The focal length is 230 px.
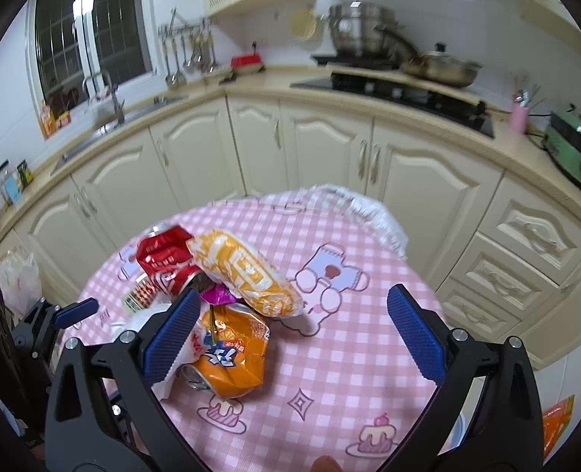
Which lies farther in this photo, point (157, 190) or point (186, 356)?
point (157, 190)

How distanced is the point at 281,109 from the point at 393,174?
19.75 inches

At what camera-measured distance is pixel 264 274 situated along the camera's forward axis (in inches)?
7.99

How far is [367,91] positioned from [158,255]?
2.506 feet

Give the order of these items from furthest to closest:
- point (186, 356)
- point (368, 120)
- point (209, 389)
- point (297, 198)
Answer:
point (368, 120), point (297, 198), point (209, 389), point (186, 356)

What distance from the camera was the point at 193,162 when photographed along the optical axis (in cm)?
108.6

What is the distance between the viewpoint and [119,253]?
0.345 m

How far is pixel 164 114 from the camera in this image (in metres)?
0.844

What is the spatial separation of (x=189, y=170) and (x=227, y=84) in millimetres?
525

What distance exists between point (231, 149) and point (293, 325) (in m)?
1.186

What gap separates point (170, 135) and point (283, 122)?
55.1cm

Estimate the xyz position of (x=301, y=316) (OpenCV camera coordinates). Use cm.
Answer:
(1.3, 9.2, 25.4)

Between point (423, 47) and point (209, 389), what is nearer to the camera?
point (209, 389)

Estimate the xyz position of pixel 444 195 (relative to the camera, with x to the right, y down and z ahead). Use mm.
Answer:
(446, -112, 557)

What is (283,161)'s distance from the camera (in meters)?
1.010

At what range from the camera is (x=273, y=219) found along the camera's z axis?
1.210 feet

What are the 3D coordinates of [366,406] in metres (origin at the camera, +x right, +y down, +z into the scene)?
(0.074, 0.170, 0.173)

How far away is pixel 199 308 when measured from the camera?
0.366ft

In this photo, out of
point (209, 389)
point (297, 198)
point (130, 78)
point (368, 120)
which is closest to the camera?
point (209, 389)

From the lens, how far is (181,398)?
187 millimetres

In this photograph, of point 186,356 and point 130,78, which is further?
point 130,78

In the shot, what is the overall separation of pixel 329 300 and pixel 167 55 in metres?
1.745

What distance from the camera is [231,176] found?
1315mm
